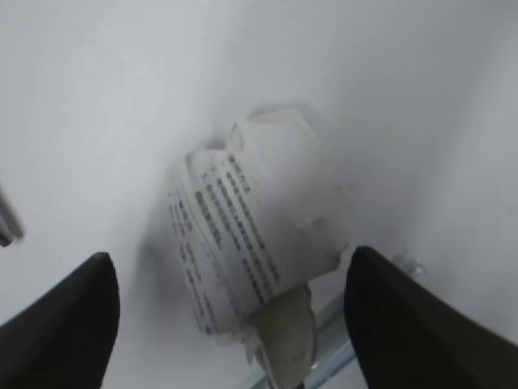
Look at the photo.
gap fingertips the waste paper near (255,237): 0.6 inches
